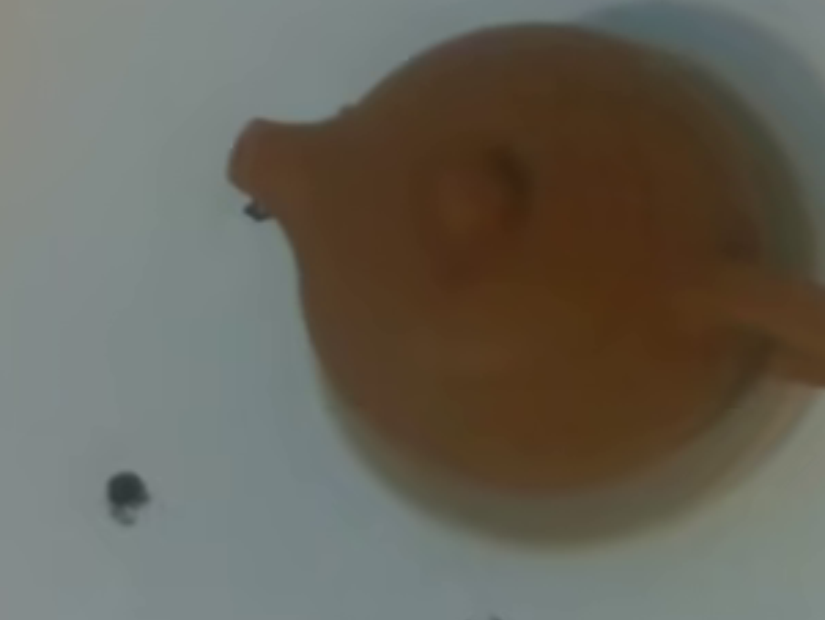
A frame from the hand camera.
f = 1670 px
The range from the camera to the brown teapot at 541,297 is 27.6 cm.
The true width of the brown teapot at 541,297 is 8.3 cm.
